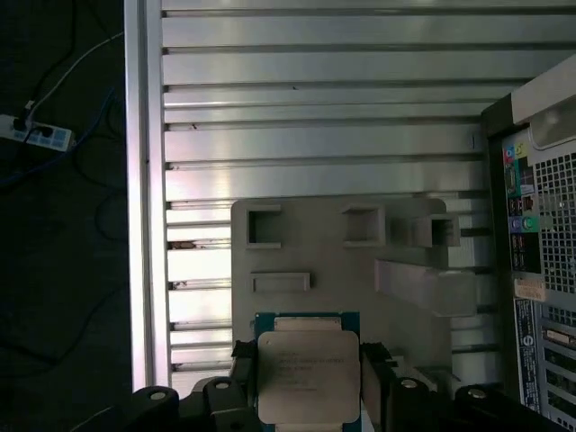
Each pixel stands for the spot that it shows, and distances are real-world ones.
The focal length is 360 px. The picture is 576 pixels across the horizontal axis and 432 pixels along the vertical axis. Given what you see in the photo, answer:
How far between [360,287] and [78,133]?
1.160 meters

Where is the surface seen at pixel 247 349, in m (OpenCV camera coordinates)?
(-0.016, 0.051, 0.141)

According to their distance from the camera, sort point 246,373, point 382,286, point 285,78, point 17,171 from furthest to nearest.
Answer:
point 17,171, point 285,78, point 382,286, point 246,373

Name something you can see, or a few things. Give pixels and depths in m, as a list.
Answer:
- cpu [308,378]: 0.143 m

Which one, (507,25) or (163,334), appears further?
(507,25)

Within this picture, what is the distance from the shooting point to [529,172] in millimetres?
320

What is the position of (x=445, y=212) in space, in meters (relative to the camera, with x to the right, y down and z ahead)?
(0.161, -0.008, 0.363)

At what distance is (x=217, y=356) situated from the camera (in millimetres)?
348

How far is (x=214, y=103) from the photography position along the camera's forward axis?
0.360m

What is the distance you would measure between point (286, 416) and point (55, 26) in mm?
1493

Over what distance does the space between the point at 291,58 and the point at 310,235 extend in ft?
0.600

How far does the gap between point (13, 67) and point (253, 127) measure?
126.0cm

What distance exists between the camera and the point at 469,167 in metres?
0.370

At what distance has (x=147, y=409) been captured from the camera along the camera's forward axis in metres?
0.095

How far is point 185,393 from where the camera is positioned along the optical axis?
341 millimetres

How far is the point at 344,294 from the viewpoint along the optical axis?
13.83 inches

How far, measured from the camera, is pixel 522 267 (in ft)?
1.097

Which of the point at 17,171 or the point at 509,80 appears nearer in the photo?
the point at 509,80
